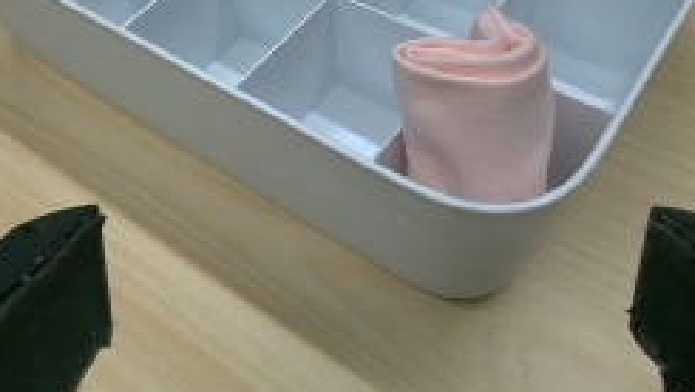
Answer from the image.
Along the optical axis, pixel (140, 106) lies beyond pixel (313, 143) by 0.079 m.
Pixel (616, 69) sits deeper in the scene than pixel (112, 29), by 0.079 m.
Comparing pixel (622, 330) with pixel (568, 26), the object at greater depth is pixel (568, 26).
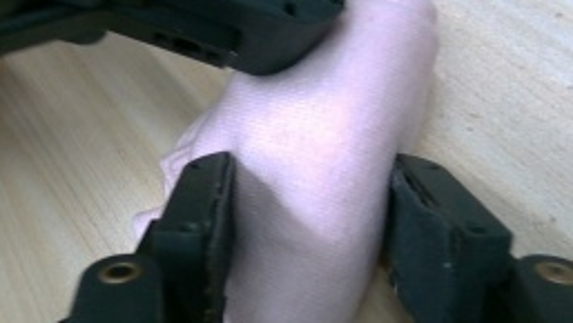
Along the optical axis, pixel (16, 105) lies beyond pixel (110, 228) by 0.022 m.
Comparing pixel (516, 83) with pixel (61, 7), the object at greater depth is pixel (516, 83).
